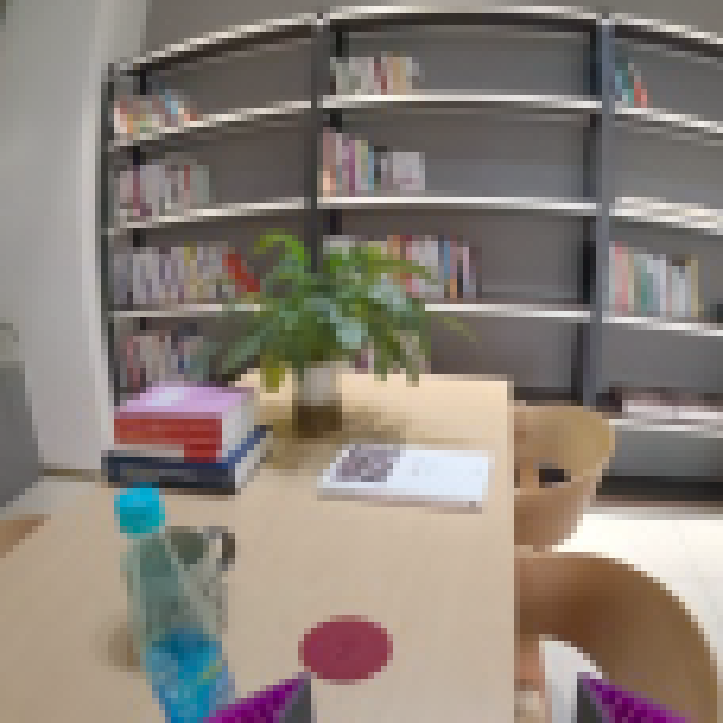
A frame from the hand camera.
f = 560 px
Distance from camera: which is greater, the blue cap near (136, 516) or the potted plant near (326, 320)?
the potted plant
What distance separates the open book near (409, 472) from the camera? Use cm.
around 80.7 cm
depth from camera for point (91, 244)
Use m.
around 2.343 m
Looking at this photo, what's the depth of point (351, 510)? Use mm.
around 742 mm
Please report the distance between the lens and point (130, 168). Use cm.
around 248.6 cm
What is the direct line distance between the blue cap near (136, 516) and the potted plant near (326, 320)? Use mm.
around 587 mm
